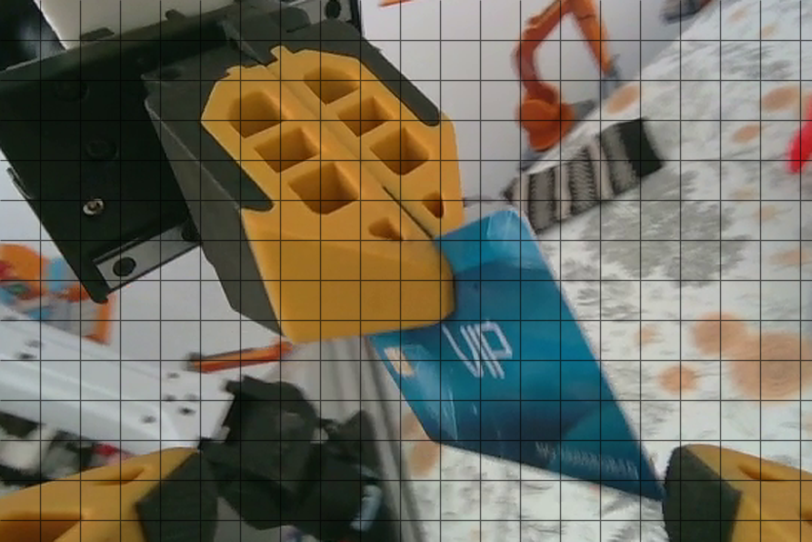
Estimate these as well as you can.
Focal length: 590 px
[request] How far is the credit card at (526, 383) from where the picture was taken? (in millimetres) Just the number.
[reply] 111
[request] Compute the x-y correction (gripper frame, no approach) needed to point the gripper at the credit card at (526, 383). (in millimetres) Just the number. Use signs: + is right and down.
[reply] 16, -3
